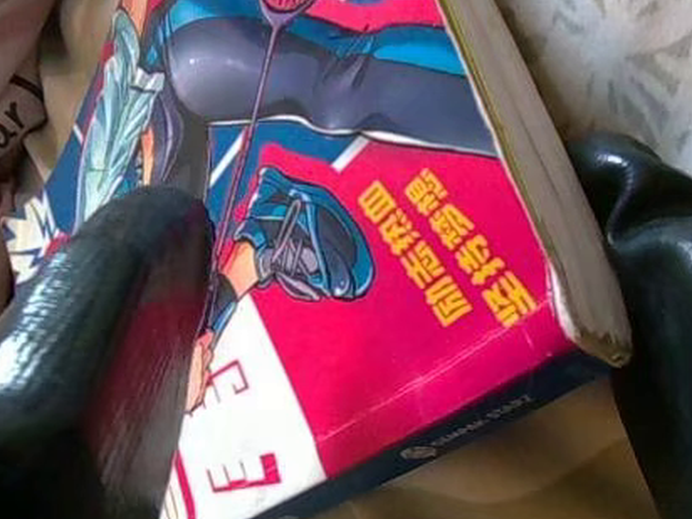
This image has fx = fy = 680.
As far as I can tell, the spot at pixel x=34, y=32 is 30.4 cm from the camera.
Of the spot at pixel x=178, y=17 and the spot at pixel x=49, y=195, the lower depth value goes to the spot at pixel x=178, y=17.
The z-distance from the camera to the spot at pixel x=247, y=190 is 13.2 cm.
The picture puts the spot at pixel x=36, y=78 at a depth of 31.0 cm.
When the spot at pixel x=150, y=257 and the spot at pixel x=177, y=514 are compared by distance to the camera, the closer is the spot at pixel x=150, y=257.
